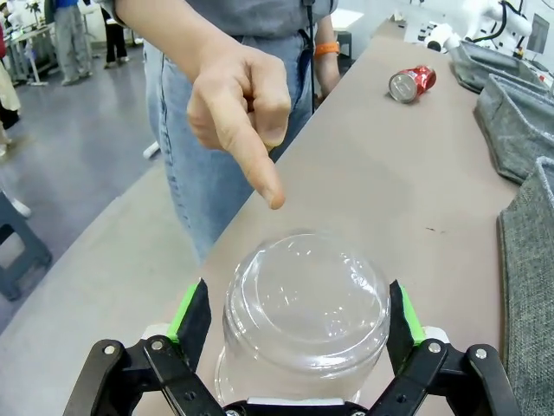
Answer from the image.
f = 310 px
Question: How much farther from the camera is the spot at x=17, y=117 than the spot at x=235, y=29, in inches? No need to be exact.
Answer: About 75 in

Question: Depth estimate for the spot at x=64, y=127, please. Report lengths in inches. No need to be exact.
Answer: About 83 in

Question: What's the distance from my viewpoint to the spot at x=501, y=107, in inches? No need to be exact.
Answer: About 15 in

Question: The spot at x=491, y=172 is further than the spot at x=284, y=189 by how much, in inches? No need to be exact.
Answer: About 2 in

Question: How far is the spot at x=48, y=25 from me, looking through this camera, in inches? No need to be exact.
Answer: About 92 in

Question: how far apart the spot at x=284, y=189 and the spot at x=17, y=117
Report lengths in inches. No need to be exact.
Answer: About 136 in

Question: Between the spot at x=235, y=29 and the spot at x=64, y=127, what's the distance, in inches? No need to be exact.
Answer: About 98 in

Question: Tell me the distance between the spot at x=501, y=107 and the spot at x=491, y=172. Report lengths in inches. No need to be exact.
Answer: About 5 in

